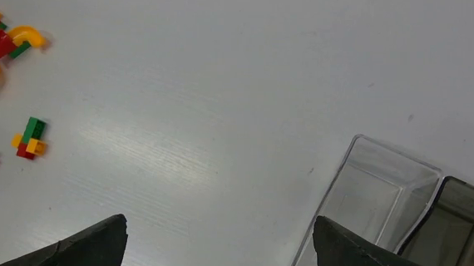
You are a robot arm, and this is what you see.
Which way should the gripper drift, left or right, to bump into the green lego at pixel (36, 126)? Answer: left
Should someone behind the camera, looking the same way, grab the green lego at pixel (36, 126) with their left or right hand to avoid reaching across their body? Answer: left
